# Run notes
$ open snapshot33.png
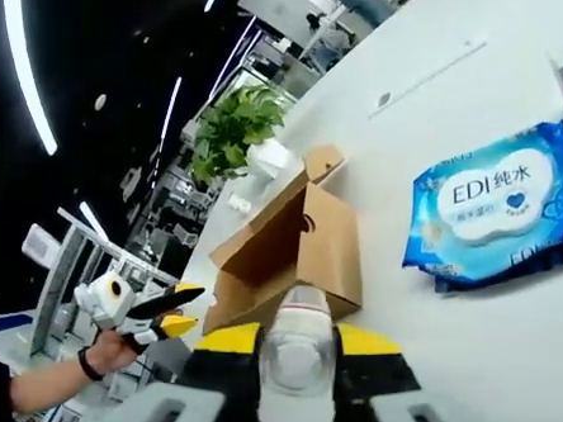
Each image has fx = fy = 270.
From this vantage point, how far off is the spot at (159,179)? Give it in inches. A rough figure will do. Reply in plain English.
By my estimate, the spot at (159,179) is 218 in from the camera.
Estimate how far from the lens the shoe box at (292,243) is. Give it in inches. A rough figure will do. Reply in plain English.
The distance between the lens and the shoe box at (292,243) is 18 in.
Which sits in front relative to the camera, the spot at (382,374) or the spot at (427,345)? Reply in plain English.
Measured from the camera, the closer of the spot at (382,374) and the spot at (427,345) is the spot at (382,374).
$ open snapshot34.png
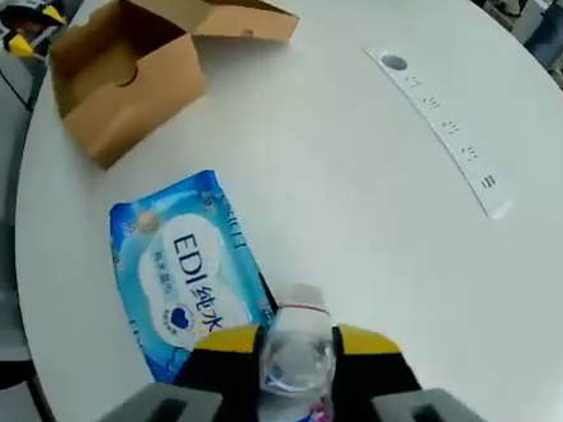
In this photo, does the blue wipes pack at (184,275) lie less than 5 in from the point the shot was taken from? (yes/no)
no
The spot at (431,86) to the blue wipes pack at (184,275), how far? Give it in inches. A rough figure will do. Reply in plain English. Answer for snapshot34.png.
The actual distance between the spot at (431,86) and the blue wipes pack at (184,275) is close to 15 in.
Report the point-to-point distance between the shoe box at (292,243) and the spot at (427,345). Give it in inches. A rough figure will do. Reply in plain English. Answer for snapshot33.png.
Measured in 3D, the distance from the shoe box at (292,243) to the spot at (427,345) is 12 in.
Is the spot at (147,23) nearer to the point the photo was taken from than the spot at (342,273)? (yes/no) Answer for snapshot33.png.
no
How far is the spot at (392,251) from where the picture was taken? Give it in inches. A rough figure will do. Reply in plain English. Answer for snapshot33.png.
The range from the camera to the spot at (392,251) is 11 in.
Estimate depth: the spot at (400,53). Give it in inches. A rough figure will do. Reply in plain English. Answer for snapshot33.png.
The scene depth at the spot at (400,53) is 20 in.
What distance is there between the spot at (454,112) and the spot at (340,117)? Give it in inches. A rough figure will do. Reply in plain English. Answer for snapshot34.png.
Straight-line distance, the spot at (454,112) to the spot at (340,117): 7 in.
